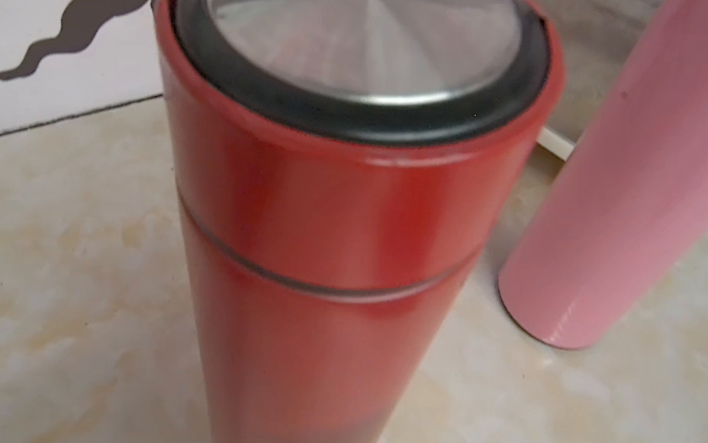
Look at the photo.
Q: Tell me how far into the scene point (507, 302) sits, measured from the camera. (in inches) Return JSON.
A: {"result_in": 12.4}
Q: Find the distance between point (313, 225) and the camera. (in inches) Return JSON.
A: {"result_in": 2.9}
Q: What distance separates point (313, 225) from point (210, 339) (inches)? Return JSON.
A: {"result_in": 2.2}
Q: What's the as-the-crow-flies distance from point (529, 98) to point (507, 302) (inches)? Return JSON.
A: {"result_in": 10.1}
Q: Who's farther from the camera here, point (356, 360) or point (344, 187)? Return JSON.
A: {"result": "point (356, 360)"}
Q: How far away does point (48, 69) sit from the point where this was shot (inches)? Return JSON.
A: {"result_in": 14.0}
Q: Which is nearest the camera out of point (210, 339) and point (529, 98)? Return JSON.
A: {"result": "point (529, 98)"}
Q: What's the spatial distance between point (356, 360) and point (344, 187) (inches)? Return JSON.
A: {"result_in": 1.8}
